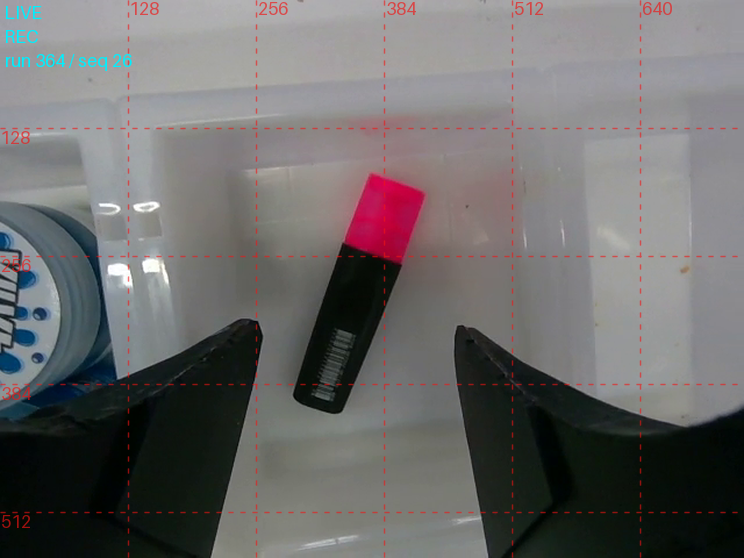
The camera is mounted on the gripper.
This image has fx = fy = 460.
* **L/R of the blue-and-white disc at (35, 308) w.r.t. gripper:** left
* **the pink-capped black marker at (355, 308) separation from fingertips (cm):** 4.4
